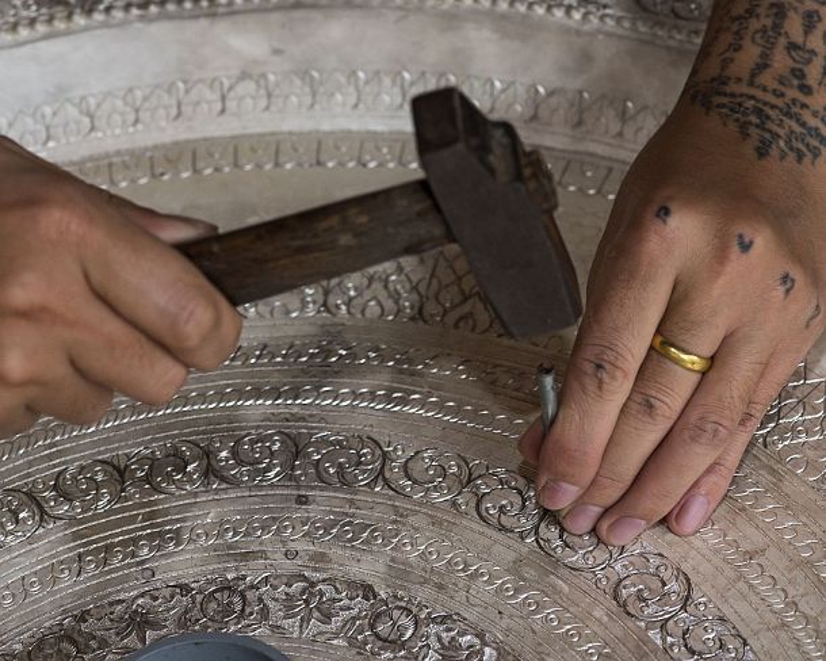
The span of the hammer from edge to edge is 0.088 meters.
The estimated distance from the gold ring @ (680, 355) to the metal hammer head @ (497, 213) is 0.107 meters.
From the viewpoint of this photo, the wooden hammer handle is 0.674 meters away.
